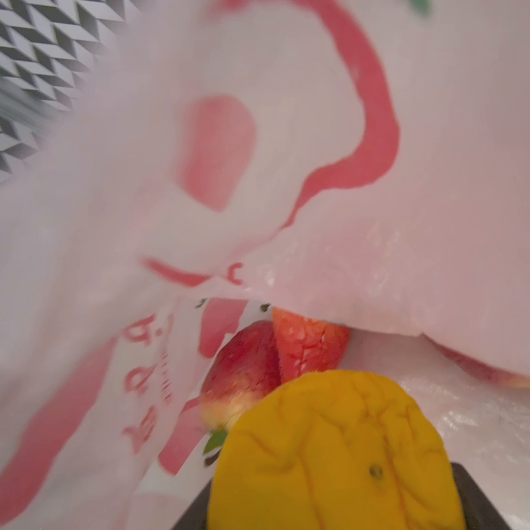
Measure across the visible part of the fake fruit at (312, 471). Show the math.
Physical span ≈ 5.6 cm
Edges: (215, 471), (452, 471)
Span in the image = 452 − 215 = 237 px
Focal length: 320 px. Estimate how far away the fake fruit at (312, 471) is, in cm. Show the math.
Depth = focal length × physical span / span in the image = 320 × 5.6 / 237 = 7.6 cm
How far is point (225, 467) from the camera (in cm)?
7.5
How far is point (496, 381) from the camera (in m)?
0.16
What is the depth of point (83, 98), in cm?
39.2
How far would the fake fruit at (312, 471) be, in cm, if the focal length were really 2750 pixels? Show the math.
Depth = focal length × physical span / span in the image = 2750 × 5.6 / 237 = 65.0 cm
